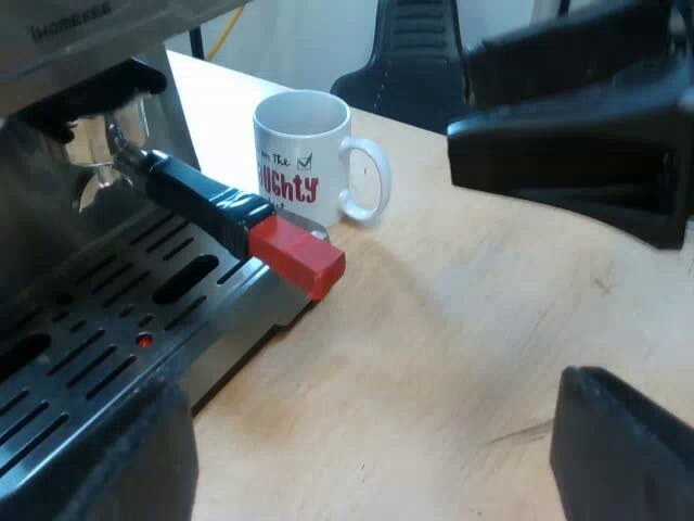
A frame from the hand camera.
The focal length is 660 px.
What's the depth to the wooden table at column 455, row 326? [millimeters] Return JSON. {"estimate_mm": 491}
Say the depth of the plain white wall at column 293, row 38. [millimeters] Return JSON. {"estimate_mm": 1442}
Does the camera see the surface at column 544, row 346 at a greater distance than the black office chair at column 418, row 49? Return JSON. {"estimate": false}
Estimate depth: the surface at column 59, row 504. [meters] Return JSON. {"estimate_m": 0.078}
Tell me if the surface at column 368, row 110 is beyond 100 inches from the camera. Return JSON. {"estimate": false}
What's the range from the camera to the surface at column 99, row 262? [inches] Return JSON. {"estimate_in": 17.6}
